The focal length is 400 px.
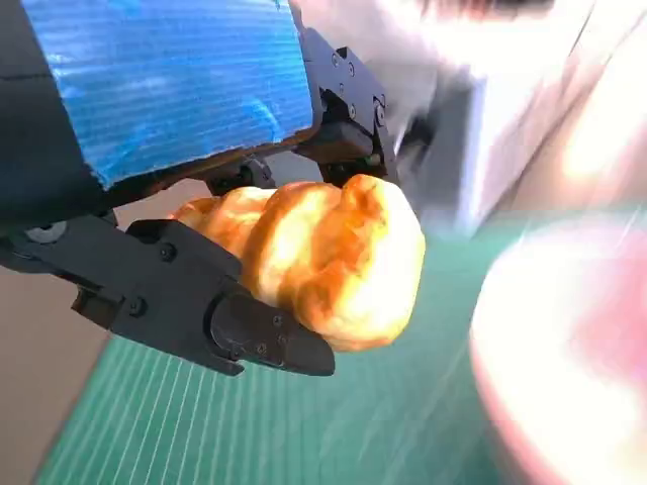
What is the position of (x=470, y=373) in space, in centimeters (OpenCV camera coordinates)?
(11.0, 9.5, 29.2)

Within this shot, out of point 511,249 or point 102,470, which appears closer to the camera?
point 102,470

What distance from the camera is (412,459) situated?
9.46 inches

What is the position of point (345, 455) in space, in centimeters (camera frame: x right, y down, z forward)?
(1.4, 13.1, 24.5)

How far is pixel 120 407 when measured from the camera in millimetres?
284

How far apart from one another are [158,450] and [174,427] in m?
0.02

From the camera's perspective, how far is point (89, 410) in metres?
0.28

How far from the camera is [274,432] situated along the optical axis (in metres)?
0.26

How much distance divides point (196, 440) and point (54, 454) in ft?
0.30

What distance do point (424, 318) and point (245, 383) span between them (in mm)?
159

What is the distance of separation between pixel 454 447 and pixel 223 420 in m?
0.15

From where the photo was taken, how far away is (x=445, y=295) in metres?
0.37

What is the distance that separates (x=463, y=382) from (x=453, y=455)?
0.189 ft

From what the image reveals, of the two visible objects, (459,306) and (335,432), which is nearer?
(335,432)

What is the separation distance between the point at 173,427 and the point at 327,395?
10.7 centimetres

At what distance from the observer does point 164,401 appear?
287 millimetres

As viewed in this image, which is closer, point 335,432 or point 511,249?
point 335,432

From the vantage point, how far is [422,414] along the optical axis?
26.6 centimetres

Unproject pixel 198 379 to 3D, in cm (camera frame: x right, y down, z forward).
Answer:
(-9.5, 10.3, 30.3)

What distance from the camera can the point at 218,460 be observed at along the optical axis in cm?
24.6

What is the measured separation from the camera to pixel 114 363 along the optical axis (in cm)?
32.2
